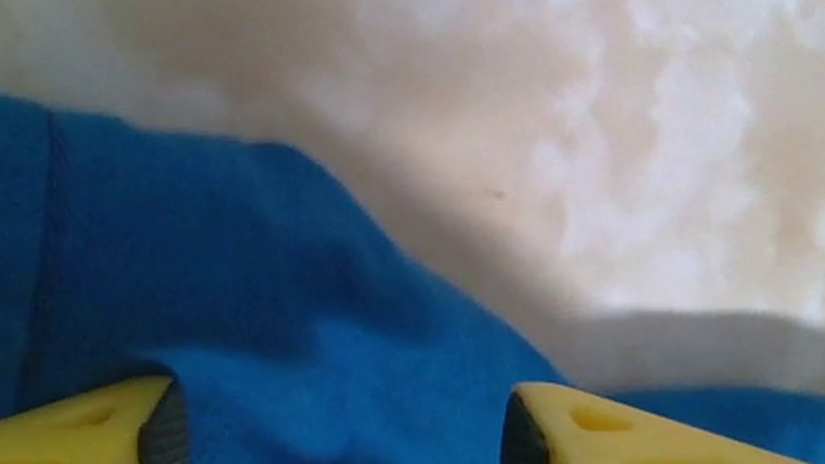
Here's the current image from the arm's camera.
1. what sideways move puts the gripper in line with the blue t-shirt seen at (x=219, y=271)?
Left by 0.6 inches
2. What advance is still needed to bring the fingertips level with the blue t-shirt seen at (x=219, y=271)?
0.4 inches
